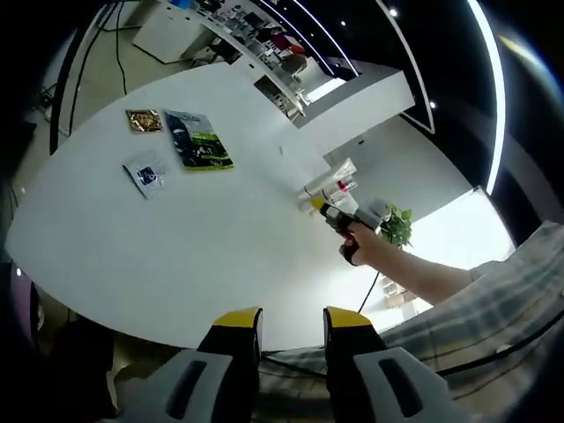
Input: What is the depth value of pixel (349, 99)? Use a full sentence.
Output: Seen from the camera, pixel (349, 99) lies at a depth of 2216 millimeters.
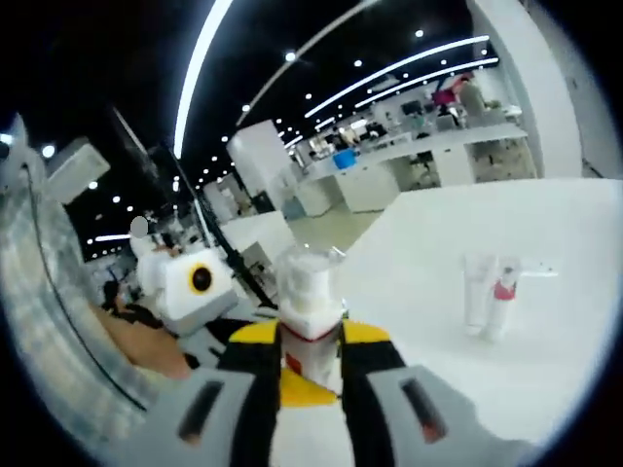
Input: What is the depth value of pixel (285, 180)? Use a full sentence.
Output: Seen from the camera, pixel (285, 180) lies at a depth of 4248 millimeters.
